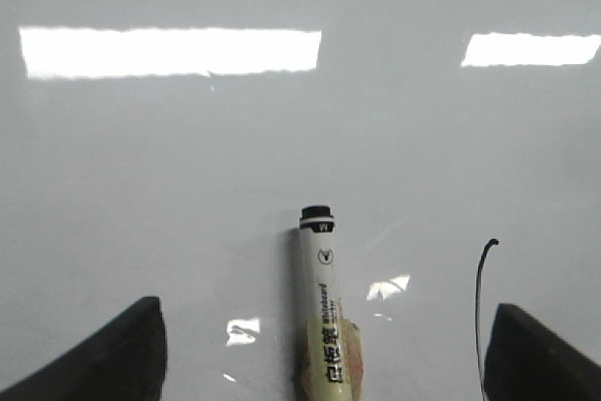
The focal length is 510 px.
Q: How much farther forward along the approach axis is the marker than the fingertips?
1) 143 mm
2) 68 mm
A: 2)
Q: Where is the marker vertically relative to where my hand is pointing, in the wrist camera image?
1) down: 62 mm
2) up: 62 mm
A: 1)
